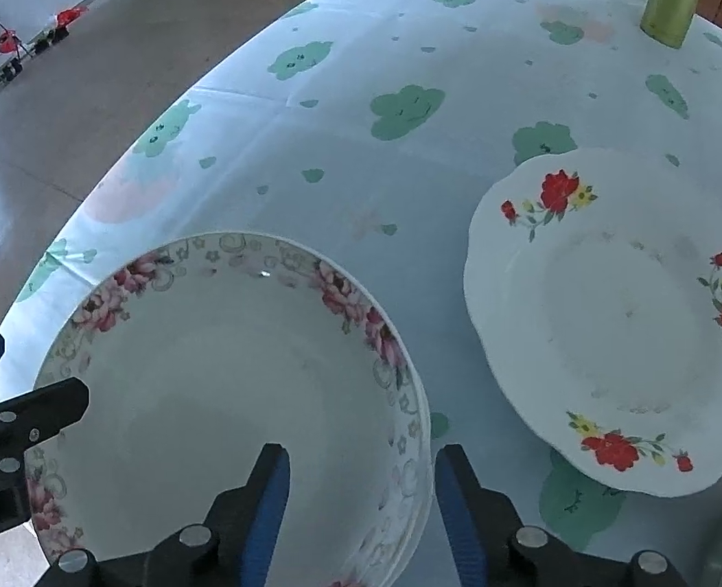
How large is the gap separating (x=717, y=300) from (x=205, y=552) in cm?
25.2

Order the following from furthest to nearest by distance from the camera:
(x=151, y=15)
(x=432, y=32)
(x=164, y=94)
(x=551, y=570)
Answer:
(x=151, y=15)
(x=164, y=94)
(x=432, y=32)
(x=551, y=570)

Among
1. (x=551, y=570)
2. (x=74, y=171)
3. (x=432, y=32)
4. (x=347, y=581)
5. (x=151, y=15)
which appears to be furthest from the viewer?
(x=151, y=15)

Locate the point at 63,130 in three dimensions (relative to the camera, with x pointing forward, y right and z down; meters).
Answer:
(1.862, -1.691, -1.007)

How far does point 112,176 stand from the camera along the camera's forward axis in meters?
0.27

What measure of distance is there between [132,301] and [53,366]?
51 mm

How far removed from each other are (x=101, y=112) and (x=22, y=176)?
56.9 centimetres

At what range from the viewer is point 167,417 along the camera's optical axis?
17.3cm

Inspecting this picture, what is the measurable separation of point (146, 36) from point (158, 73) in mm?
817

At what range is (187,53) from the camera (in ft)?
6.63

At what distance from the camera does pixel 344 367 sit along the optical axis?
165mm

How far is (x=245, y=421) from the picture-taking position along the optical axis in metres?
0.17

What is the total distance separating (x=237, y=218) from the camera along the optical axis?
234 millimetres

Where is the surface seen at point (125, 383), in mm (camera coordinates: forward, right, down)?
(176, -112, 40)

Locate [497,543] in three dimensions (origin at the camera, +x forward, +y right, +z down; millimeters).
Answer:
(69, 27, 48)

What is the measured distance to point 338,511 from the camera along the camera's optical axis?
0.470ft

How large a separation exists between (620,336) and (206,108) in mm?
322

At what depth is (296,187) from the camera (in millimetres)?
241

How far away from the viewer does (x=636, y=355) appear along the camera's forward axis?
0.17m

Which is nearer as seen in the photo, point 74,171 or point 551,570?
point 551,570

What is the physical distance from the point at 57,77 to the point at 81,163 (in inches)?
64.44

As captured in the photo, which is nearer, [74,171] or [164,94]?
[74,171]

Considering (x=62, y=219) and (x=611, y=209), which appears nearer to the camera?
(x=611, y=209)
